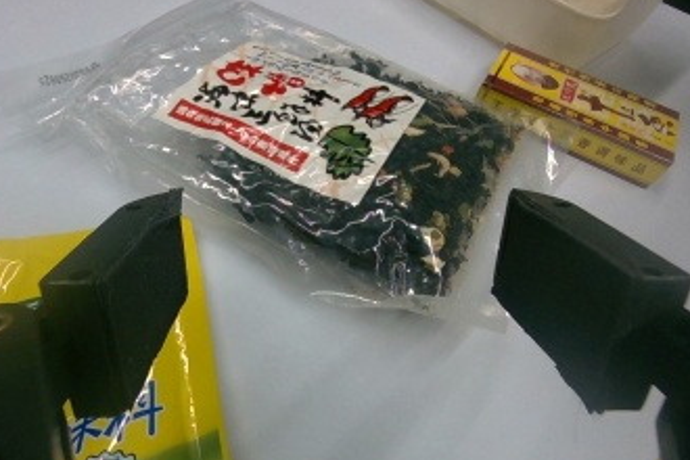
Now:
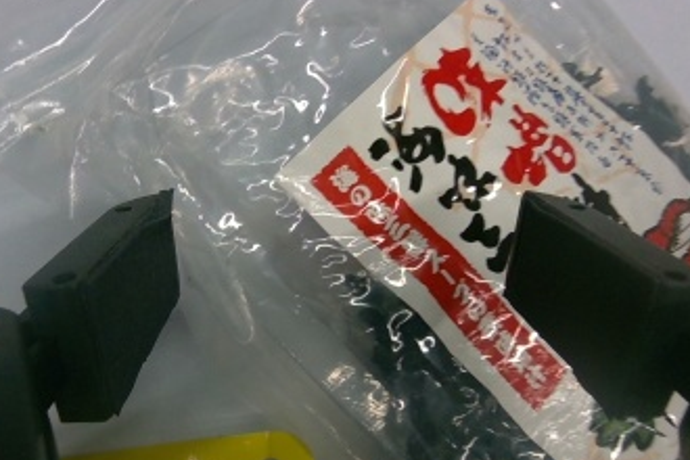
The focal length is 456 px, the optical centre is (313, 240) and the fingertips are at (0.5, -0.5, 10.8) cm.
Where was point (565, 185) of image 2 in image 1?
[298, 91]
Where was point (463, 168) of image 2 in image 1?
[239, 95]
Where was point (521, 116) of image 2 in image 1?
[272, 75]
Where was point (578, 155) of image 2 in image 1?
[306, 81]
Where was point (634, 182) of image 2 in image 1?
[341, 85]
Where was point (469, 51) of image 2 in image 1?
[243, 60]
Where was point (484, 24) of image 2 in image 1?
[251, 51]
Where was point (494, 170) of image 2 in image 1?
[256, 93]
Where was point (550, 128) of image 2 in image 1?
[289, 75]
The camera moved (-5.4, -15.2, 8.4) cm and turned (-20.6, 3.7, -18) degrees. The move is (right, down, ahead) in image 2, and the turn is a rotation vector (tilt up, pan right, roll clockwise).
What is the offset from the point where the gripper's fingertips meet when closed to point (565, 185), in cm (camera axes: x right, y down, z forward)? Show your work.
Same point in image 1: (298, 91)
Lens distortion: small
With the camera's turn undone = (298, 91) rotated by (20.6, -3.7, 18) degrees = (349, -124)
Disparity in y = -124 - 185 = -309 px
Pixels from centre = -124 - 240 = -364 px
Depth = (focal length * move down - pixels from centre * move ahead) / disparity = (456 * (-15.2) - (-364) * 8.4) / (-309) = (-6931.2 - (-3057.6)) / (-309) = -3873.6 / (-309) = 12.5 cm
Right of the camera = (x - centre x) * depth / focal length = (565 - 313) * 12.5 / 456 = 6.9 cm
Down from the camera = (y - centre y) * depth / focal length = (185 - 240) * 12.5 / 456 = -1.5 cm
From the fingertips = (right, down, depth) - fingertips = (6.9, -1.5, 12.5) - (0.5, -0.5, 10.8) = (6.4, -1.0, 1.7) cm
Between the fingers? no
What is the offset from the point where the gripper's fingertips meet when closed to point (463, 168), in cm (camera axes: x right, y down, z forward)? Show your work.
Same point in image 1: (239, 95)
Lens distortion: small
With the camera's turn undone = (239, 95) rotated by (20.6, -3.7, 18) degrees = (279, -146)
Disparity in y = -146 - 168 = -314 px
Pixels from centre = -146 - 240 = -386 px
Depth = (focal length * move down - pixels from centre * move ahead) / disparity = (456 * (-15.2) - (-386) * 8.4) / (-314) = (-6931.2 - (-3242.4)) / (-314) = -3688.8 / (-314) = 11.7 cm
Right of the camera = (x - centre x) * depth / focal length = (463 - 313) * 11.7 / 456 = 3.8 cm
Down from the camera = (y - centre y) * depth / focal length = (168 - 240) * 11.7 / 456 = -1.8 cm
From the fingertips = (right, down, depth) - fingertips = (3.8, -1.8, 11.7) - (0.5, -0.5, 10.8) = (3.3, -1.3, 0.9) cm
Between the fingers? maybe
